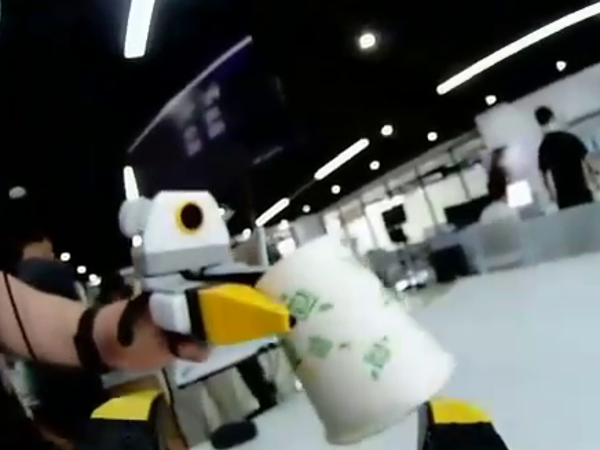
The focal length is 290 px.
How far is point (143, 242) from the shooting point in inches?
7.97

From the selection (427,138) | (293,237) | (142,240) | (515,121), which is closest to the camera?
(142,240)

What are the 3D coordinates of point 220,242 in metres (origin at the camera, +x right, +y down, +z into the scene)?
(-0.066, 0.014, 0.240)

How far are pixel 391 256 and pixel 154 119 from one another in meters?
5.212

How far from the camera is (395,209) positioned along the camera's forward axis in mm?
4745

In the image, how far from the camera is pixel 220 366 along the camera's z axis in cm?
53.2

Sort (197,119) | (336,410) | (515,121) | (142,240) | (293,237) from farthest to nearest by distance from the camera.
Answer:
(293,237), (515,121), (197,119), (142,240), (336,410)

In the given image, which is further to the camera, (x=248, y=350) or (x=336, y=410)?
(x=248, y=350)

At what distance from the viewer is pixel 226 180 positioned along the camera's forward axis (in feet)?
2.272

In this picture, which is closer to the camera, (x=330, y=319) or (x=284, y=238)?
(x=330, y=319)

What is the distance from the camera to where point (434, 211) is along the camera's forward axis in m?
5.388

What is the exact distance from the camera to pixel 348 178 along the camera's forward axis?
5.803m

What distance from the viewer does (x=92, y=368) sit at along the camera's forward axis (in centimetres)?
21.5

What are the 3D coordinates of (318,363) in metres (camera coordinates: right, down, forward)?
(0.008, 0.059, 0.114)

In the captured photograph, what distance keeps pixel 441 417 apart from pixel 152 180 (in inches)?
36.63

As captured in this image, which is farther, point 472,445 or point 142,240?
point 142,240

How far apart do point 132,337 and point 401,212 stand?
15.906ft

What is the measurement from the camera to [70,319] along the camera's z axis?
22.4 centimetres

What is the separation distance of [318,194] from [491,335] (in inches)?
215.28

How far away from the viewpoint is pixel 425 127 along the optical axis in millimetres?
4729

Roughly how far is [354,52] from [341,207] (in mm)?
3424

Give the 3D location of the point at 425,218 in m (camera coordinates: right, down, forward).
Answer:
(2.498, -0.199, 5.454)

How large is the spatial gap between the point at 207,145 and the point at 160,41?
1778mm
